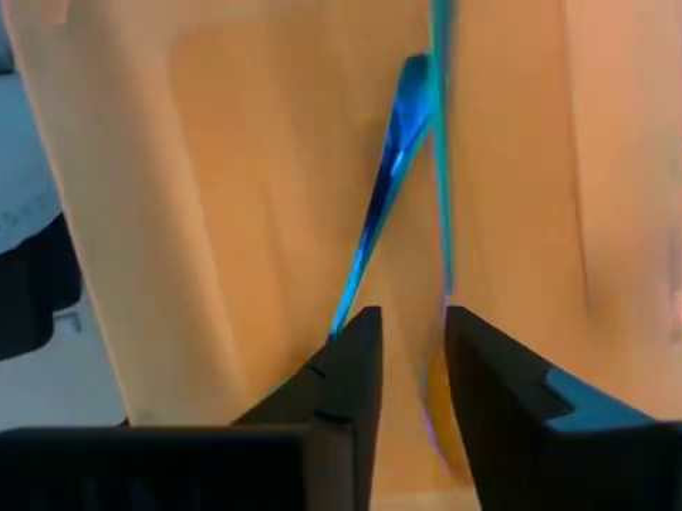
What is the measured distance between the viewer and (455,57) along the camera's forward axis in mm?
178

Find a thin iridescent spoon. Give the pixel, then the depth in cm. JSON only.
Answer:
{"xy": [441, 156], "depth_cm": 18.7}

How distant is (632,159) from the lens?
17.1 centimetres

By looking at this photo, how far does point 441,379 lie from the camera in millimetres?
210

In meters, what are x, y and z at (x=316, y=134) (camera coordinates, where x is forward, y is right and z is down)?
(0.198, -0.010, -0.051)

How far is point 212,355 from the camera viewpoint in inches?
8.88

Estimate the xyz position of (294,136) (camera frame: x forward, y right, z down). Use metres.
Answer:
(0.200, -0.019, -0.051)

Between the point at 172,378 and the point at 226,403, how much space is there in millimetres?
39

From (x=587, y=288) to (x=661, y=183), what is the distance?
5.0 cm

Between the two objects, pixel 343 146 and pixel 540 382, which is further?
pixel 343 146

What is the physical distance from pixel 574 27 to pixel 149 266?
190 mm

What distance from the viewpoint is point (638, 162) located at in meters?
0.171

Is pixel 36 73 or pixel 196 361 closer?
pixel 36 73

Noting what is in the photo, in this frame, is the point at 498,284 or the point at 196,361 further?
the point at 196,361

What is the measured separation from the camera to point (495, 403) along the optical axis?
0.074 m

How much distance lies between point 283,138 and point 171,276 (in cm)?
7.9

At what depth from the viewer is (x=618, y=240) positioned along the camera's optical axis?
0.587ft

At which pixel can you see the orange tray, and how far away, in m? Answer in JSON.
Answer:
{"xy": [212, 213], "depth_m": 0.217}

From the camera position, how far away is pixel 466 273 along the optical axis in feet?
0.642
